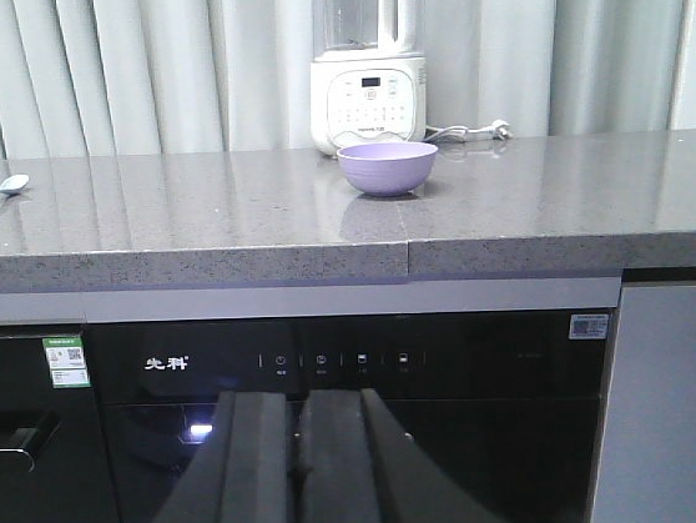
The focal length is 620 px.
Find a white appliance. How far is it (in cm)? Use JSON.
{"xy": [367, 68], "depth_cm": 102.5}
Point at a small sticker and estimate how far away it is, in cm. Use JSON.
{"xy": [586, 326], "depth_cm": 68.5}
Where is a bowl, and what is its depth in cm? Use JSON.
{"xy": [381, 167], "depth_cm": 78.2}
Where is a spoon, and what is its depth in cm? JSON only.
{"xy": [13, 185], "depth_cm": 96.7}
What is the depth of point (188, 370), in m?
0.736
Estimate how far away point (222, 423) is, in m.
0.104
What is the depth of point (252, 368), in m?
0.731
